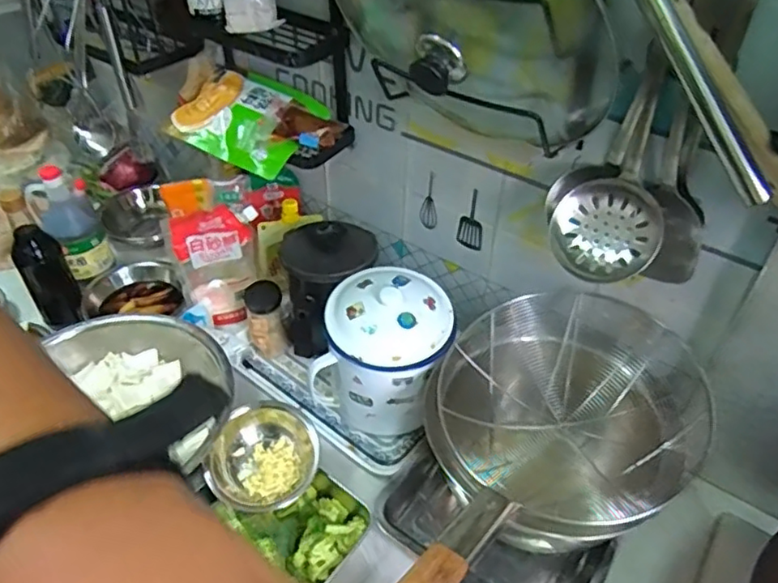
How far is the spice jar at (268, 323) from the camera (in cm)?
92.3
